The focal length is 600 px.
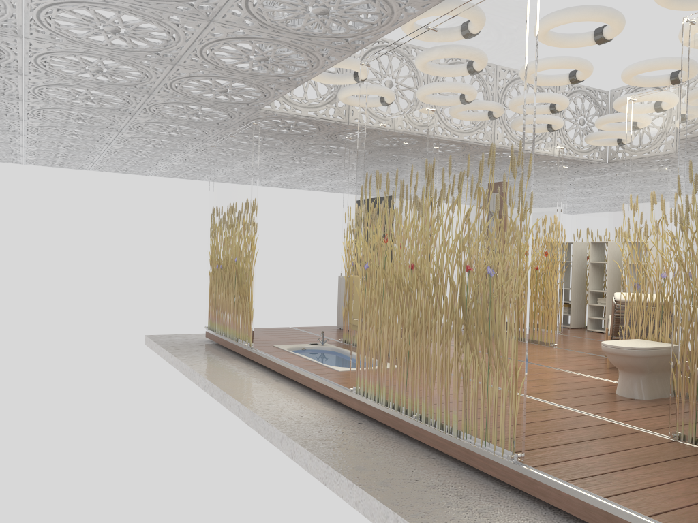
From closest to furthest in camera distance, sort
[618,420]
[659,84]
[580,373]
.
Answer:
[618,420] < [580,373] < [659,84]

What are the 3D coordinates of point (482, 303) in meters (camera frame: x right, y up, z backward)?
(0.75, -0.24, -3.41)

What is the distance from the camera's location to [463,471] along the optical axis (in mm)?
3519

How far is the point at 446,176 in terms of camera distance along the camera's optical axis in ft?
12.3

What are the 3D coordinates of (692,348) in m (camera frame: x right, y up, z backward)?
(2.05, -0.52, -3.61)

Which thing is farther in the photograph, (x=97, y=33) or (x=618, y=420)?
(x=97, y=33)

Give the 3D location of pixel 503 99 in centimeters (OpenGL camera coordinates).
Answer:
(84, 89, -330)

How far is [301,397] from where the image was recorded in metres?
5.26

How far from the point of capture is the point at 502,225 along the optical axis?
3.28 m

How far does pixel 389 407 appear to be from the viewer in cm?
423

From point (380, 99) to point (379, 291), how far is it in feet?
4.63

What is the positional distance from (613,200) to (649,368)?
5773mm

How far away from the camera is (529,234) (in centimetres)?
318

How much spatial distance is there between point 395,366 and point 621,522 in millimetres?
1830

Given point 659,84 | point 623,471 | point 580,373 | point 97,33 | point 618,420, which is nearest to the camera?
point 623,471

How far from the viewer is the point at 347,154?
7571 millimetres

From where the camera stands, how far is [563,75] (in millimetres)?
6436

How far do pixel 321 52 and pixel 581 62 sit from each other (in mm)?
2629

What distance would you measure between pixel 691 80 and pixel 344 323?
4780 mm

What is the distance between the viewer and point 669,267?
5.09 metres

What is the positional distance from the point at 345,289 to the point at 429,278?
3692 mm

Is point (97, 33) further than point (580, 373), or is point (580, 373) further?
point (580, 373)

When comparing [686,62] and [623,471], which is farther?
[686,62]
